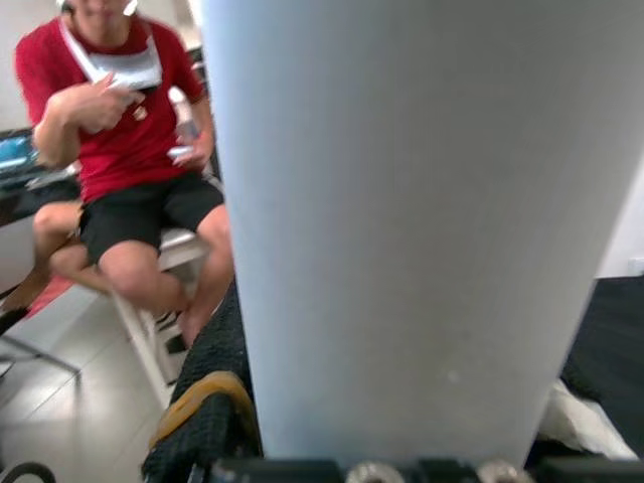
Q: Say which is more distant from the camera: point [290, 457] or point [381, 65].
A: Point [290, 457].
Q: So which is further, point [309, 101] or point [564, 457]?
A: Point [564, 457].
Q: What distance separates point [547, 324] from the camera? No need to be exact.
A: 0.06 m.
Q: Has point [383, 301] got more than 0.04 m of space between it and the camera? (Y/N)
A: Y.
